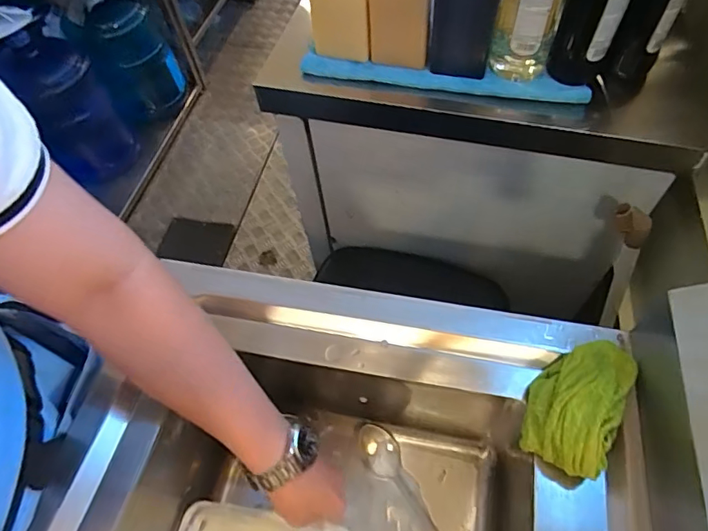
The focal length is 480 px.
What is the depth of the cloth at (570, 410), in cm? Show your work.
Opposite edges: (607, 339), (562, 473)
Physical span ~ 11.7 cm
Apparent span = sqrt((607 - 562)**2 + (473 - 339)**2) = 141 px
Depth = focal length * physical span / apparent span = 480 * 11.7 / 141 = 39.8 cm
